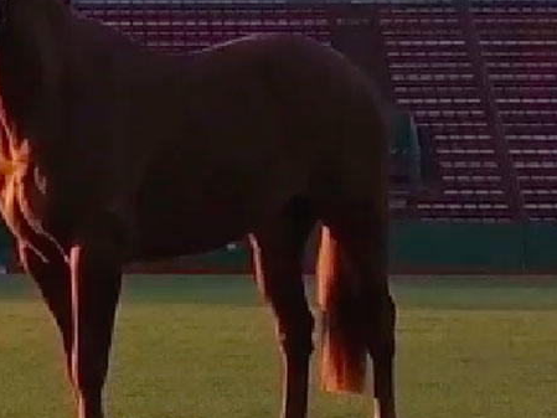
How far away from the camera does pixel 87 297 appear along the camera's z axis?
31.8ft

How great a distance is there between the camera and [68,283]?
10.3 meters

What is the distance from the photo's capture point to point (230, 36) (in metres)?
52.3

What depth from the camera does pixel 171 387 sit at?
1609cm

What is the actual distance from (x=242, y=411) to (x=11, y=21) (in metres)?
5.25

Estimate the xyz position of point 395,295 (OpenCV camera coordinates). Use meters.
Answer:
(1.78, 1.33, 32.89)

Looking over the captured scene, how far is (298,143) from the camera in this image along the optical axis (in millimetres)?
10633

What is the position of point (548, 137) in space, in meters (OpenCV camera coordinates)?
(6.21, -1.65, 49.64)

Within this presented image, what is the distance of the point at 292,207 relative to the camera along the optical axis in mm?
10858

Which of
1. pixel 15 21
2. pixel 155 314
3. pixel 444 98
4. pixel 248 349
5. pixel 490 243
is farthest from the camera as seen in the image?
pixel 444 98

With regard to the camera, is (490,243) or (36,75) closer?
(36,75)

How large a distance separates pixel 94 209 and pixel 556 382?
7919 millimetres

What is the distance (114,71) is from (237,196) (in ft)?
2.87

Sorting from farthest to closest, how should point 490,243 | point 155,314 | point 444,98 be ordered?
point 444,98
point 490,243
point 155,314

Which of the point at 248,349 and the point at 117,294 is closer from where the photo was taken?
the point at 117,294

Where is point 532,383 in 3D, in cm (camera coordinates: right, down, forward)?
(198, 136, 1679)

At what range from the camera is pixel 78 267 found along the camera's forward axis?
31.9 ft

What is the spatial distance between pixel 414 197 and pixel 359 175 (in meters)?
36.0

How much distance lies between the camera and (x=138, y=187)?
32.8ft

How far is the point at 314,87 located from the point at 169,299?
20.2 metres

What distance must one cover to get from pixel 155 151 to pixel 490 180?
37.9 m

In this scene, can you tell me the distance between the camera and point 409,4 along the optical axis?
2188 inches
